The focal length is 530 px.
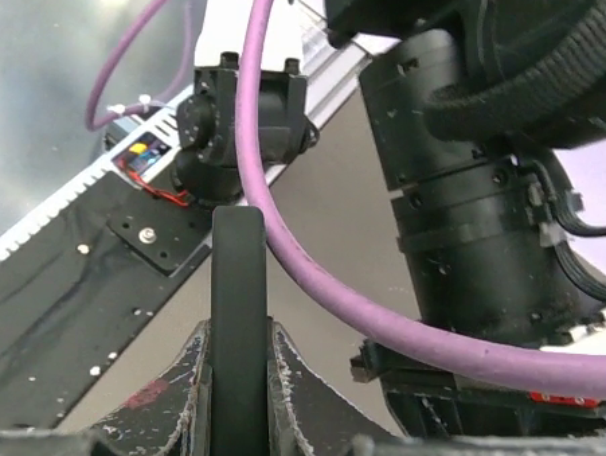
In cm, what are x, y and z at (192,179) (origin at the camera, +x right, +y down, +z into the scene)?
(-9.4, -4.1, 44.5)

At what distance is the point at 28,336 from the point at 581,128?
36.0 cm

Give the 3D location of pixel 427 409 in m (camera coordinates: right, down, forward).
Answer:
(0.051, 0.074, 0.214)

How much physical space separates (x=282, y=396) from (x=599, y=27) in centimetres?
10.6

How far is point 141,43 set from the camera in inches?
21.58

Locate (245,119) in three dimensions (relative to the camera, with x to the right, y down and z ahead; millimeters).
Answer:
(-17, -32, 157)

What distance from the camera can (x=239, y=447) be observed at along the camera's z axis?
3.85 inches

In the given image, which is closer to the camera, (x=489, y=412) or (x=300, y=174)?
(x=489, y=412)

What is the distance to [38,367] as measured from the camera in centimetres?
35.3

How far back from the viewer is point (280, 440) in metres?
0.08

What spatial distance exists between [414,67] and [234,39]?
0.20m

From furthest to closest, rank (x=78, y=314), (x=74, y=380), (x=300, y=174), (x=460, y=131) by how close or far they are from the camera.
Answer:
1. (x=300, y=174)
2. (x=78, y=314)
3. (x=74, y=380)
4. (x=460, y=131)

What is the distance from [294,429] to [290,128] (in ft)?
1.07

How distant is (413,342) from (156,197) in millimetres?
378

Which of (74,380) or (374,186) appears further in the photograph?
(374,186)

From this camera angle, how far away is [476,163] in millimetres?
181

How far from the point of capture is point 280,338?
0.433 ft

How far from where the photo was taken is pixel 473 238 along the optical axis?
18.2 centimetres

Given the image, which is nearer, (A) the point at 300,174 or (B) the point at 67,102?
(B) the point at 67,102

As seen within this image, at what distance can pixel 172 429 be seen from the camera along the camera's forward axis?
75 mm

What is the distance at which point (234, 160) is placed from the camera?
38.8cm

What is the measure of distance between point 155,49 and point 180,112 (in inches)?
7.44

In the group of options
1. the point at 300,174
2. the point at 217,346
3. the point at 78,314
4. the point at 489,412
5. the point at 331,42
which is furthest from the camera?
the point at 300,174
